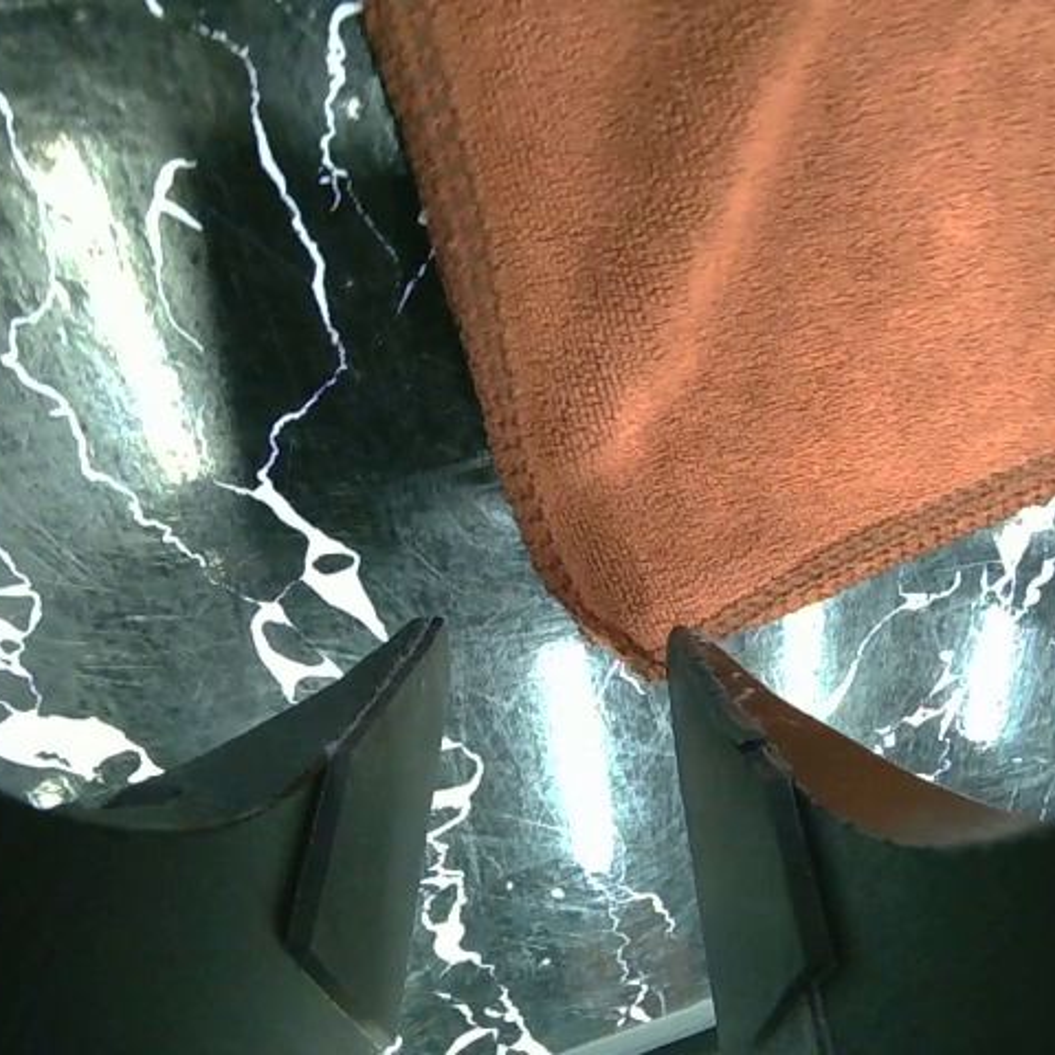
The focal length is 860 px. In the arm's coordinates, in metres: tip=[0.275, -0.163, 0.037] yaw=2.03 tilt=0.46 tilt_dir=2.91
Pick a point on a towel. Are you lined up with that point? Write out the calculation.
Towel: at (829, 286)
Where the gripper would land: (517, 568)
Error right in the picture ≈ 0.057 m
Error up in the picture ≈ 0.054 m
Picture right, in the arm's axes = (cos(yaw), sin(yaw)) = (cos(2.03), sin(2.03)) = (-0.443, 0.896)
Picture up, in the arm's axes = (-sin(yaw), cos(yaw)) = (-0.896, -0.443)
Move = error right * picture right + error up * picture up = 0.057 * (-0.443, 0.896) + 0.054 * (-0.896, -0.443) = (-0.074, 0.027) m
New position = tip + move = (0.275, -0.163) + (-0.074, 0.027) = (0.201, -0.136) m
Distance to move = sqrt((-0.074)^2 + 0.027^2) = 0.079 m
Lined up (within 0.02 m)? 0.079 >= 0.02, so no
